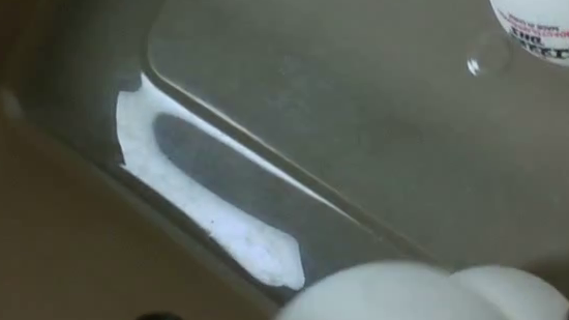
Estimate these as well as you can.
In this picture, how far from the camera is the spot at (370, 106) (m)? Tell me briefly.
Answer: The z-distance from the camera to the spot at (370, 106) is 0.221 meters.
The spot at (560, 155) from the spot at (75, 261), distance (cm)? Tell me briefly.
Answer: The spot at (560, 155) and the spot at (75, 261) sit about 11.1 centimeters from each other.
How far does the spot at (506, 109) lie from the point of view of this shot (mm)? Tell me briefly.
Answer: The spot at (506, 109) sits 208 millimeters from the camera.
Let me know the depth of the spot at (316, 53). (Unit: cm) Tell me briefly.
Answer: The estimated depth of the spot at (316, 53) from the camera is 22.7 centimeters.
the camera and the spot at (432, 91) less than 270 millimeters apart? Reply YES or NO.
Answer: YES
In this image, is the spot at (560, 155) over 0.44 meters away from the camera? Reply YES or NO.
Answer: NO
